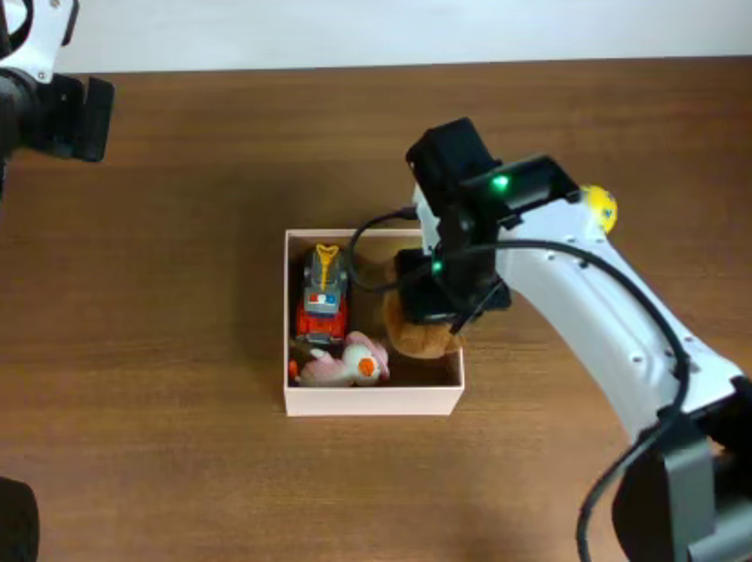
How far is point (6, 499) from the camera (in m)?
0.479
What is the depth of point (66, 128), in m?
0.671
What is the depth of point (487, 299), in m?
0.761
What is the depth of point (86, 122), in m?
0.690
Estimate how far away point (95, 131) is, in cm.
69.2
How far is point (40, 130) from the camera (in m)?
0.664
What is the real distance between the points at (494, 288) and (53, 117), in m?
0.410
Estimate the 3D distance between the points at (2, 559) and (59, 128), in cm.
35.3
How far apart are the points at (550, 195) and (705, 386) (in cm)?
17.4
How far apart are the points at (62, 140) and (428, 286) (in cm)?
33.7
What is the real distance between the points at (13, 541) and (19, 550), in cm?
1.1
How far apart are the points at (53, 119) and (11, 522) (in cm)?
33.5
